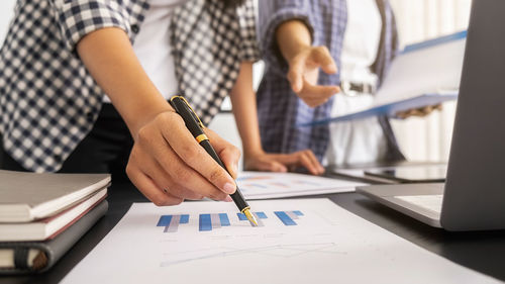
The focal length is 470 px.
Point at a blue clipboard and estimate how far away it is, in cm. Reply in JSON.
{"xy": [401, 103], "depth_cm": 67.4}
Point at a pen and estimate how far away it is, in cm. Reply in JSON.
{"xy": [208, 148], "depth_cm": 44.5}
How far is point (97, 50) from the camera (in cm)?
53.4
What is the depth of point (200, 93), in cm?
82.6
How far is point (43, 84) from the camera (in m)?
0.711
